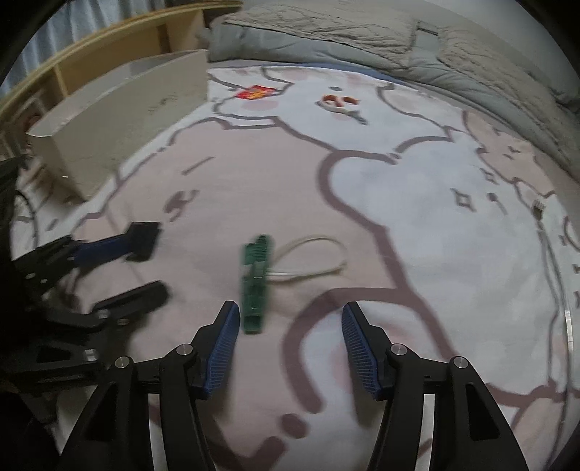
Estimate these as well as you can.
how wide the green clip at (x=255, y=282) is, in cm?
1.6 cm

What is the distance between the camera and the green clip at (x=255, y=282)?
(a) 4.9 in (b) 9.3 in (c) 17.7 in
(a) 4.9 in

